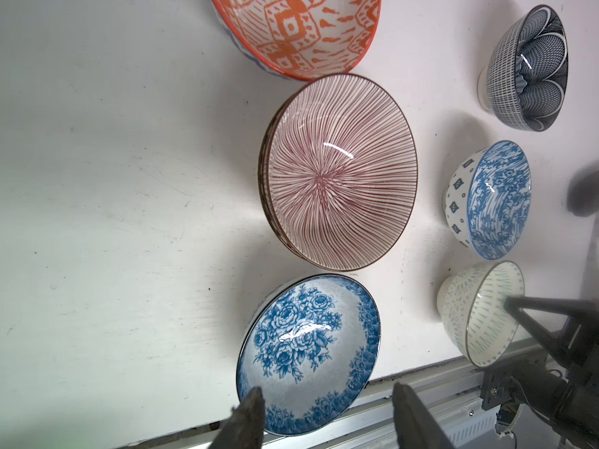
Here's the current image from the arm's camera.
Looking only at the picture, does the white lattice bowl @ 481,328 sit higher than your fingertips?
yes
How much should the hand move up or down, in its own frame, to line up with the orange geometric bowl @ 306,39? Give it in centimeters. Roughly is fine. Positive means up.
12
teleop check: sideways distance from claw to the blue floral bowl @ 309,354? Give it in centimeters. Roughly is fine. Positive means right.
-2
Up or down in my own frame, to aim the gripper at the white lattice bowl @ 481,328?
down
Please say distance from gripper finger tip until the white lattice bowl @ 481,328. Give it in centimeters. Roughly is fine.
32
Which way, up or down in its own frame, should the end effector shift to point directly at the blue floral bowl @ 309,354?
down
